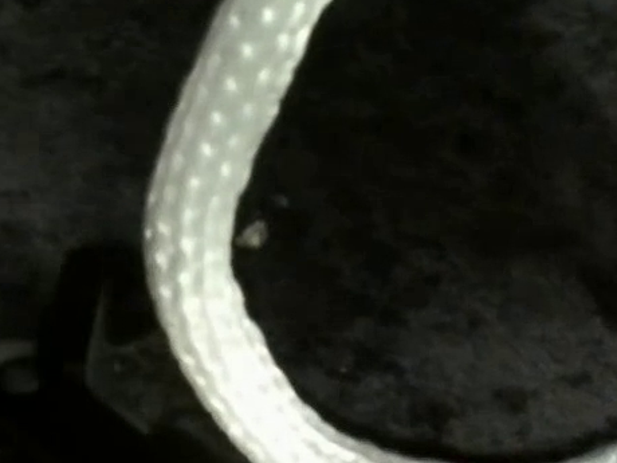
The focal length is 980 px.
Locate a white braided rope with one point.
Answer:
(256,11)

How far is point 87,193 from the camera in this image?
15.4 cm

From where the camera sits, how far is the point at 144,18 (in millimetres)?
143

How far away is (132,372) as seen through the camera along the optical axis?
17.0cm

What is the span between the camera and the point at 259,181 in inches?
6.19

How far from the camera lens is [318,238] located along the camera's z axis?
16.3 centimetres

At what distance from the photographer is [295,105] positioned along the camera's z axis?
15.2 cm

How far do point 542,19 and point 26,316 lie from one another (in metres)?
0.10

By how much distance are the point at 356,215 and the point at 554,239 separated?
33 millimetres

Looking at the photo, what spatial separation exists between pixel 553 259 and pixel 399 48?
0.05 m

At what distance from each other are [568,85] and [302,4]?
0.05m

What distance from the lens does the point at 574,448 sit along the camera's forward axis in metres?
0.19

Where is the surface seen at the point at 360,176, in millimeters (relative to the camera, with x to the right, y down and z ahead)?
(8, -9, 159)

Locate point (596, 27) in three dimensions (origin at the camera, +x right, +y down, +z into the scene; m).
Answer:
(0.043, -0.031, 0.153)

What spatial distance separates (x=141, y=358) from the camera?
16.9cm
